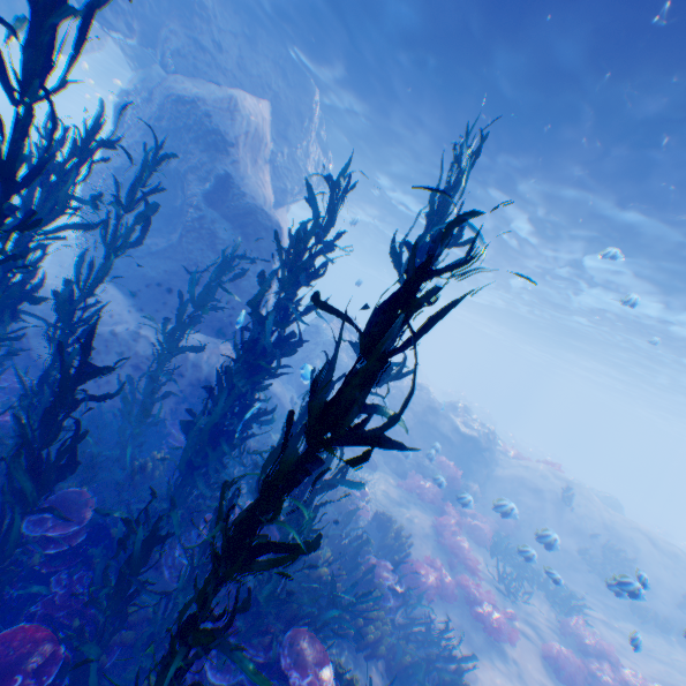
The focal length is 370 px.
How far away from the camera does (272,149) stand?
13533mm

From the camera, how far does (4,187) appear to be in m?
3.29

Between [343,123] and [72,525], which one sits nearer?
[72,525]

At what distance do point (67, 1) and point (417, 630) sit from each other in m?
11.5

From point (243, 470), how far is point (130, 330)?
497 centimetres

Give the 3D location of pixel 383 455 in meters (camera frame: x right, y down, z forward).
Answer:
(1.80, 5.02, 16.14)

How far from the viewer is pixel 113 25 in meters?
11.1

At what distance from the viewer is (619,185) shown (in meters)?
10.6

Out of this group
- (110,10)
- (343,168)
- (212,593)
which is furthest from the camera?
(110,10)

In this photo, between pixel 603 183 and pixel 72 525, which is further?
pixel 603 183

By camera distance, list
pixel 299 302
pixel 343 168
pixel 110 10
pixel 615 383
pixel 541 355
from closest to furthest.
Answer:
pixel 343 168
pixel 299 302
pixel 110 10
pixel 615 383
pixel 541 355

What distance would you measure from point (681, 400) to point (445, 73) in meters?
40.6

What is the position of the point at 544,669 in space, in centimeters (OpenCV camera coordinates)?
(540, 873, 950)

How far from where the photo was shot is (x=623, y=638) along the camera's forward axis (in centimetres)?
1246

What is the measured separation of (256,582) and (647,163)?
12767mm

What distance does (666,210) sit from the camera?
10.6 meters

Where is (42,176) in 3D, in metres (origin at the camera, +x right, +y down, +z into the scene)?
(-4.45, -2.45, 5.63)

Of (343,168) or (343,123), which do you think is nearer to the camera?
(343,168)

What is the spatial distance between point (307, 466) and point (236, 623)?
4.12m

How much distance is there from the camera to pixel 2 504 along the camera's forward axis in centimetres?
457

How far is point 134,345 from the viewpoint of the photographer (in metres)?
9.56

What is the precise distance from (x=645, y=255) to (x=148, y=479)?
17422 mm

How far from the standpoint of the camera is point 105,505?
23.1 ft
